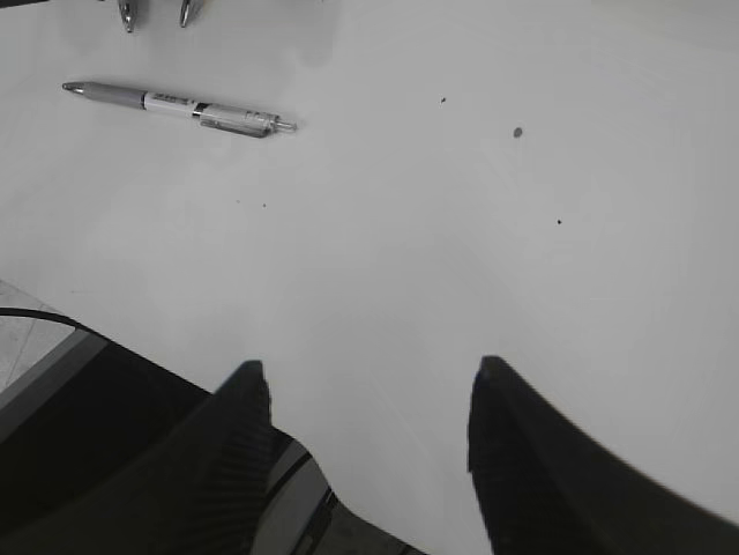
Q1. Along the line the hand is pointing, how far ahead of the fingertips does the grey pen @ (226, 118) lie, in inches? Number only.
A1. 10.4

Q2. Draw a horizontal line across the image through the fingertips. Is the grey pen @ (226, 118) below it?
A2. no

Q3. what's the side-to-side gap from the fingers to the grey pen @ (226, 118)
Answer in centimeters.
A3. left: 8.3

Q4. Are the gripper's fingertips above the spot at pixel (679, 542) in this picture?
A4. yes

